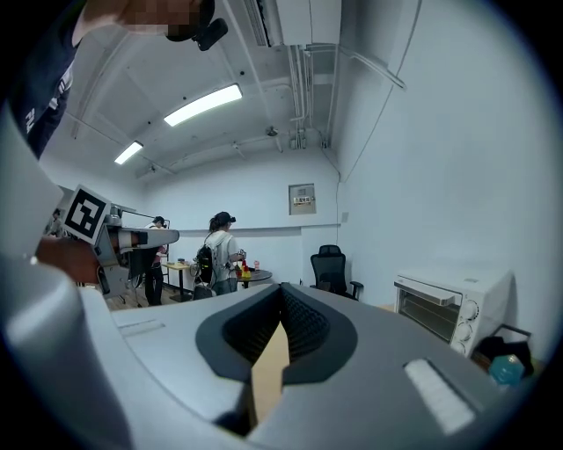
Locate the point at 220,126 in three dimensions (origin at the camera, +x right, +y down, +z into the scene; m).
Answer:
(-1.104, -1.698, 1.941)

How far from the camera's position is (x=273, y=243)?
2185mm

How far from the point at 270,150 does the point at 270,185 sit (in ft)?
2.516

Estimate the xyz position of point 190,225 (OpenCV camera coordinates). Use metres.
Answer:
(-1.957, 0.080, 2.504)

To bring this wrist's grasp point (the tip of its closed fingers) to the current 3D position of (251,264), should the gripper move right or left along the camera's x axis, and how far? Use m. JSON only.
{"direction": "left", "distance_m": 0.531}

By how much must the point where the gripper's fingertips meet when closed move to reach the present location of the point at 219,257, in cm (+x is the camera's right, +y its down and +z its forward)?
(-59.5, 28.5, 107.4)

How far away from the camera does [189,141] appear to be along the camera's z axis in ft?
7.033

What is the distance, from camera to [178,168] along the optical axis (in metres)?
2.697

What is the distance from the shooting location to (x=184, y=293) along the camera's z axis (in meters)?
2.273

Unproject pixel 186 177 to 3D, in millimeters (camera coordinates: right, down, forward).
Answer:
(-2303, -1075, 2721)

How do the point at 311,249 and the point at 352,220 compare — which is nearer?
the point at 352,220

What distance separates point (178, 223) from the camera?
2.587m

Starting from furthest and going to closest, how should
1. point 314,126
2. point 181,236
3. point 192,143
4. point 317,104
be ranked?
point 181,236
point 192,143
point 314,126
point 317,104

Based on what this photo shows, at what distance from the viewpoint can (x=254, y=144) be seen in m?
2.292

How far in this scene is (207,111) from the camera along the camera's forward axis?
1.594 metres

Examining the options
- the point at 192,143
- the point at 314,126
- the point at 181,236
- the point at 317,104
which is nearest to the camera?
the point at 317,104

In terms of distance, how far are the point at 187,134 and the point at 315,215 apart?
283.6cm

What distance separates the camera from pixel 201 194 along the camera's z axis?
8.355 ft

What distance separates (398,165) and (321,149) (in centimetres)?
182.0

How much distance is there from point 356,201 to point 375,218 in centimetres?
47.2

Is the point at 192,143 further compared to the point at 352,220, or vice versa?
the point at 192,143

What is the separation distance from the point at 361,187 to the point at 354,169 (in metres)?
0.297

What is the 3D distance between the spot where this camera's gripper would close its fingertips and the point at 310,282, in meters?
2.077

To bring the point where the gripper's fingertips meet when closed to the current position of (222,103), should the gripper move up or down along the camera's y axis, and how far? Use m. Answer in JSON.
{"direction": "up", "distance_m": 1.439}

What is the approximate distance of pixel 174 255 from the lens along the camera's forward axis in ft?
8.334

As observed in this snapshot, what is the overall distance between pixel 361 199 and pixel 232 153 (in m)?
2.498
